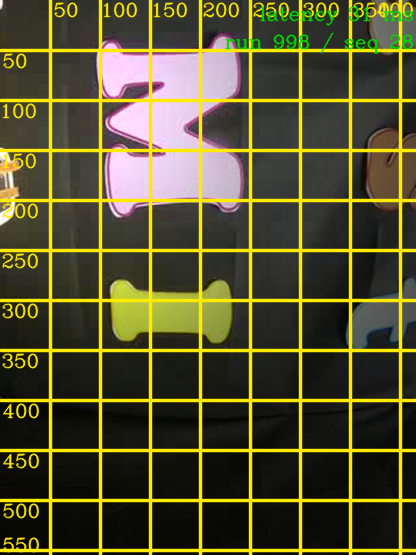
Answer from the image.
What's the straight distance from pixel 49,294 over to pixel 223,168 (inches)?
Around 20.6 in
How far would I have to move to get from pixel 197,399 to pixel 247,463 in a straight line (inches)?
Around 9.2 in
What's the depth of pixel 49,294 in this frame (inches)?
Around 36.3 in
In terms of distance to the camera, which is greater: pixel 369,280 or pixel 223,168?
Pixel 369,280
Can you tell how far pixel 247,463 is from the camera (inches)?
Around 42.0 in
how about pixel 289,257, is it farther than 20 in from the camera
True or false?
True
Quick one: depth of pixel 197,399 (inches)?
Around 43.5 in
